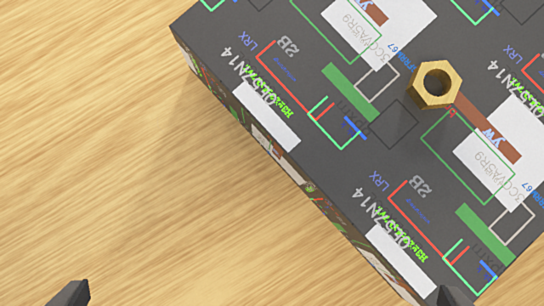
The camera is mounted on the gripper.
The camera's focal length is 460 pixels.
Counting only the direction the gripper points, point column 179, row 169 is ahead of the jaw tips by 147 millimeters.
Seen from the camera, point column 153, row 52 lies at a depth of 282 millimeters.
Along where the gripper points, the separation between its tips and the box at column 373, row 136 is 93 millimeters.
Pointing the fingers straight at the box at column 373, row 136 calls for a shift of 48 millimeters right and 10 millimeters up.
